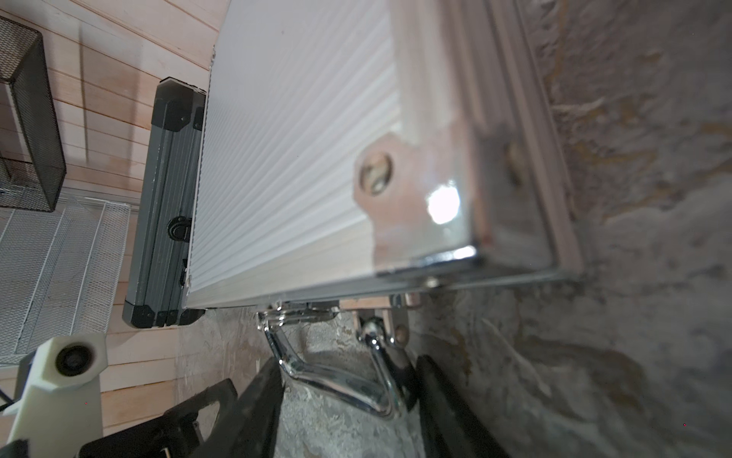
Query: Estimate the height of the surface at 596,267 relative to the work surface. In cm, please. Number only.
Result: 0.0
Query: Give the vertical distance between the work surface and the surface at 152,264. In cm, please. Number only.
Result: 8.0
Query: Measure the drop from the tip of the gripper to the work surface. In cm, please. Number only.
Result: 2.4
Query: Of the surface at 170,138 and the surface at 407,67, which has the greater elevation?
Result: surface at 170,138
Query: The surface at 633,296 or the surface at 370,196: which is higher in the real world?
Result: surface at 370,196
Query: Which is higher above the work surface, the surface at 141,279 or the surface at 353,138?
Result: surface at 141,279
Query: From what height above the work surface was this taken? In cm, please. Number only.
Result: 9.0
